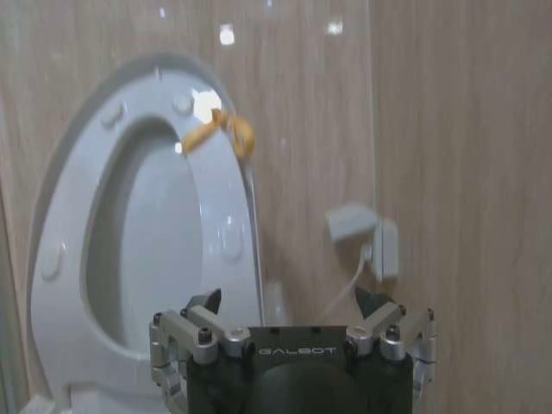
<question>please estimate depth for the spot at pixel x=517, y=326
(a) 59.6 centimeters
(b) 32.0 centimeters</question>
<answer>b</answer>
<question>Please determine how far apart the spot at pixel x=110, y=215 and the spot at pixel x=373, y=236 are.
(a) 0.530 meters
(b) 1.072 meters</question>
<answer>a</answer>
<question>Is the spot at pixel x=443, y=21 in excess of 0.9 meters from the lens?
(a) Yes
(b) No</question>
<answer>b</answer>
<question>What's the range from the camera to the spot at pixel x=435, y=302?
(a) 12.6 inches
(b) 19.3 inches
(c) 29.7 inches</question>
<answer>b</answer>
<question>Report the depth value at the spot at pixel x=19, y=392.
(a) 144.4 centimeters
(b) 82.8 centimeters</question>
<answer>b</answer>
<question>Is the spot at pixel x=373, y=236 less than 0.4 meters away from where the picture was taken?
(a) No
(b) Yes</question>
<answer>a</answer>
